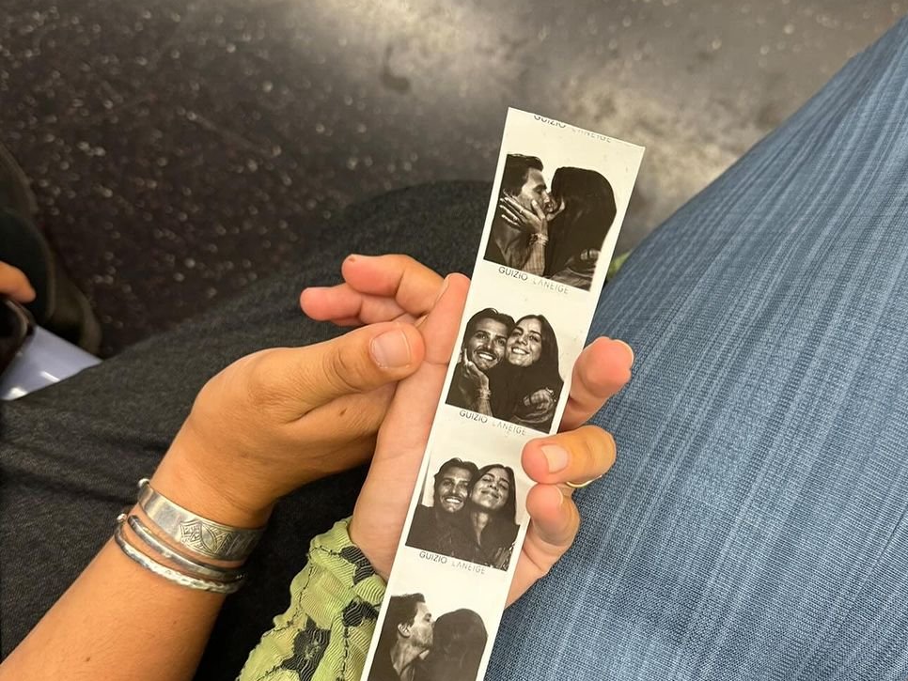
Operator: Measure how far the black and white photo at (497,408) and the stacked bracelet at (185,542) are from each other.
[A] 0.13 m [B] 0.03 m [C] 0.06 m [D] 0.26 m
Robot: [A] 0.13 m
